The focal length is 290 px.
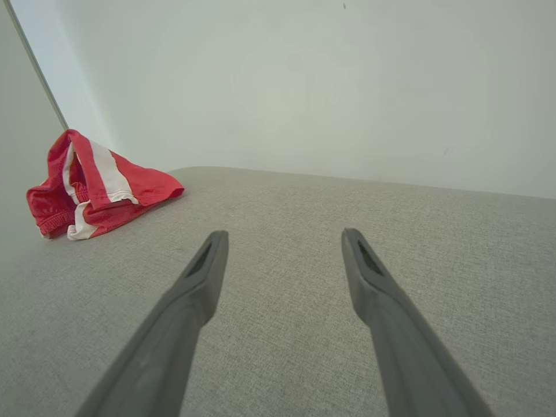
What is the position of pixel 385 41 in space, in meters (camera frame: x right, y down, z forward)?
(0.183, -0.284, 0.491)

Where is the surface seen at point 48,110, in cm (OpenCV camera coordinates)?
(-75.5, -32.3, 98.7)

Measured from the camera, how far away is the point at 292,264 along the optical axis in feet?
0.845

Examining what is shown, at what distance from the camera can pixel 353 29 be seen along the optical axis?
51.2cm

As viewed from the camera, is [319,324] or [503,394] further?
[319,324]

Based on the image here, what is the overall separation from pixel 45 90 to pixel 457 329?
1278 mm

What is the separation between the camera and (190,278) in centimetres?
8.5

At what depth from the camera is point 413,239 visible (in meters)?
0.257

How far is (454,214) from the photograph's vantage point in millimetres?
285

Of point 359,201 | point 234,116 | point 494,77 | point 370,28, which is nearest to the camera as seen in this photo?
point 359,201

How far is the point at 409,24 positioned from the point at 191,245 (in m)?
0.477

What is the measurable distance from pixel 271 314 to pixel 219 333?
41 millimetres

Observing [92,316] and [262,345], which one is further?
[92,316]

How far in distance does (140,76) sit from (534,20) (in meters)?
0.923

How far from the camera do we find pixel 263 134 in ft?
2.375

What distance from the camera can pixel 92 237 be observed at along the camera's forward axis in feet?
1.305

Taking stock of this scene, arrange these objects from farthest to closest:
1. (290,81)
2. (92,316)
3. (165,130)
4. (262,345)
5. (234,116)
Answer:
(165,130) → (234,116) → (290,81) → (92,316) → (262,345)

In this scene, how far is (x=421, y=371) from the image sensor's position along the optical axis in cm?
5.8

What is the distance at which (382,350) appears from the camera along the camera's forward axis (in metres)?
0.070

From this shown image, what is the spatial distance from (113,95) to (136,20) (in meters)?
0.300

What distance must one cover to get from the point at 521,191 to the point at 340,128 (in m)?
0.348

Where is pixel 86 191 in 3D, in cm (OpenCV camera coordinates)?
(-27.5, -2.4, 42.4)

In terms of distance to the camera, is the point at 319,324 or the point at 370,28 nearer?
the point at 319,324
